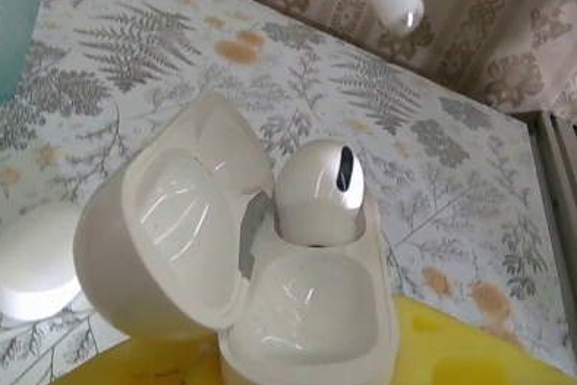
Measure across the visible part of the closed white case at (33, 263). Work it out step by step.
Actual size ≈ 5.1 cm
Edges: (32, 321), (34, 208)
Size in pixels = √((34 - 32)² + (321 - 208)²) = 113 px
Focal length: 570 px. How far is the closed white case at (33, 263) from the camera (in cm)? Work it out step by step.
Depth = focal length · actual size / size in pixels = 570 · 5.1 / 113 = 25.7 cm
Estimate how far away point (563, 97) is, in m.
0.667
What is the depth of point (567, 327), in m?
0.376
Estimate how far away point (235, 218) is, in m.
0.080
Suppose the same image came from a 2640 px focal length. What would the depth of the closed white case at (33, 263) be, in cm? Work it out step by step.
Depth = focal length · actual size / size in pixels = 2640 · 5.1 / 113 = 119.2 cm
